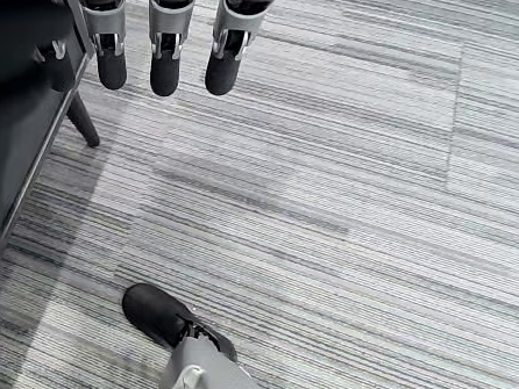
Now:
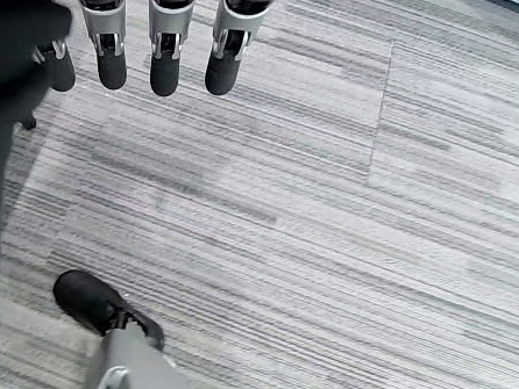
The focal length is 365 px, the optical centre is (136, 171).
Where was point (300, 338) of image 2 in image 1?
[382, 356]
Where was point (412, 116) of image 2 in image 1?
[489, 117]
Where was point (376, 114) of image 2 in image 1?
[450, 117]
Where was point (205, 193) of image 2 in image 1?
[270, 204]
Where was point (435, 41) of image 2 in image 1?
[508, 38]
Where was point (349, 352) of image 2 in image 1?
[437, 371]
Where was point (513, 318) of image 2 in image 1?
out of view
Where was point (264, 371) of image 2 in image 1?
out of view
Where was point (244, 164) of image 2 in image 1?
[310, 173]
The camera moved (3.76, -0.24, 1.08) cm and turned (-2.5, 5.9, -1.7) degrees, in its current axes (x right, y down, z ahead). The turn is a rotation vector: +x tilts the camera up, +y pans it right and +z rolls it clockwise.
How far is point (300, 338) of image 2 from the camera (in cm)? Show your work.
Same point in image 1: (382, 356)
Lens distortion: small
Without the rotation = (382, 356) rotated by (2.5, -5.9, 1.7) degrees = (322, 332)
Shift in x = 322 - 300 = 22 px
Pixels from centre = 322 - 136 = 186 px
Depth = (focal length * move right - pixels from centre * move ahead) / shift = (365 * 3.76 - 186 * 1.08) / 22 = (1372.4 - 200.88) / 22 = 1171.52 / 22 = 53.3 cm
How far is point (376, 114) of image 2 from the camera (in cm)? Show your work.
Same point in image 1: (450, 117)
Lens distortion: small
Without the rotation = (450, 117) rotated by (2.5, -5.9, 1.7) degrees = (393, 114)
Shift in x = 393 - 376 = 17 px
Pixels from centre = 393 - 136 = 257 px
Depth = (focal length * move right - pixels from centre * move ahead) / shift = (365 * 3.76 - 257 * 1.08) / 17 = (1372.4 - 277.56) / 17 = 1094.84 / 17 = 64.4 cm
